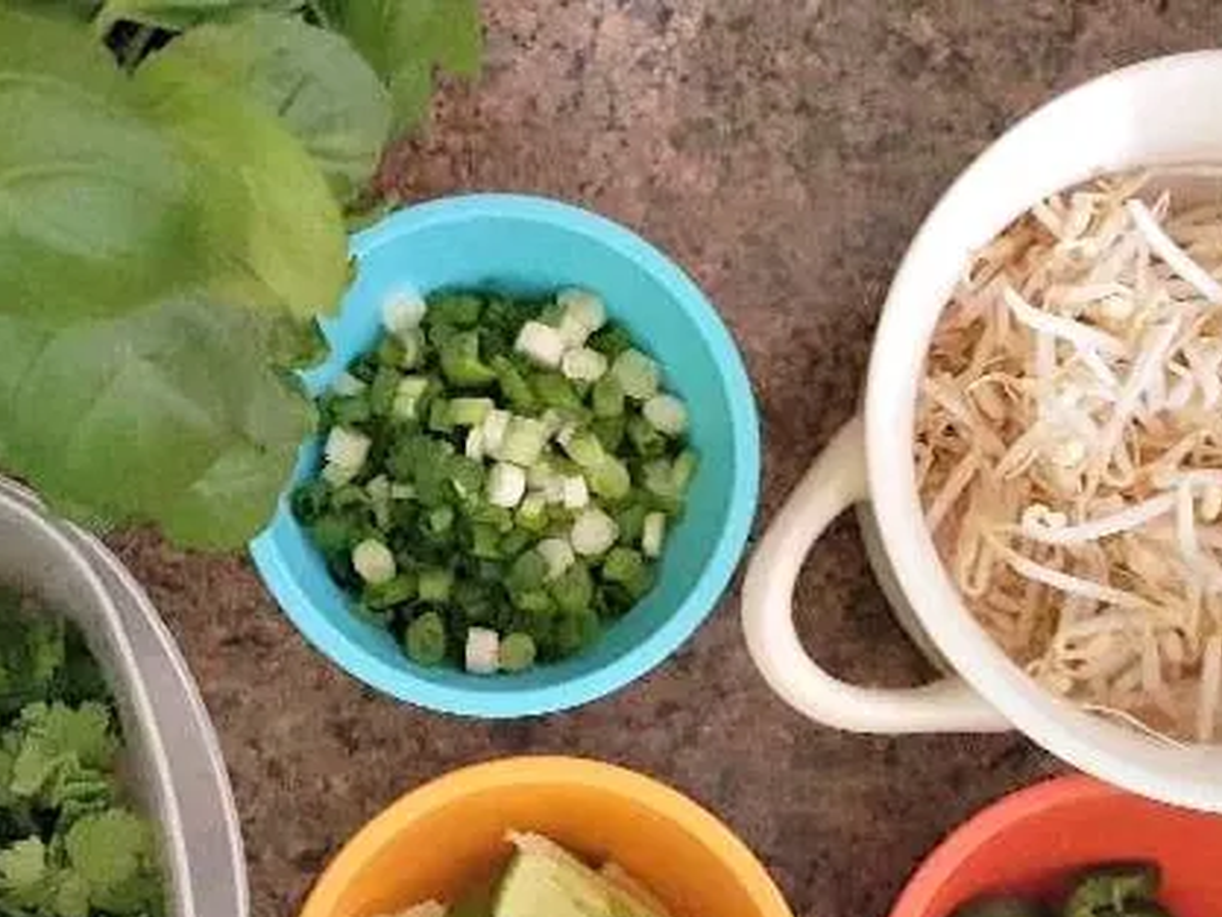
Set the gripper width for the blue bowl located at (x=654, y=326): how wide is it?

Approx. 9.0 centimeters.

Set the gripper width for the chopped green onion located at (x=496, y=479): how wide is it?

Approx. 6.6 centimeters.

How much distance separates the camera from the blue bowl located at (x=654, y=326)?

Approx. 68.0 centimeters.

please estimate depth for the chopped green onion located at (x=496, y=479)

Approx. 67.1 centimeters.

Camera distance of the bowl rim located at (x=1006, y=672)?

Approx. 62.6 centimeters.

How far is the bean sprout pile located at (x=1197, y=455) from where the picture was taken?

Approx. 65.7 centimeters.

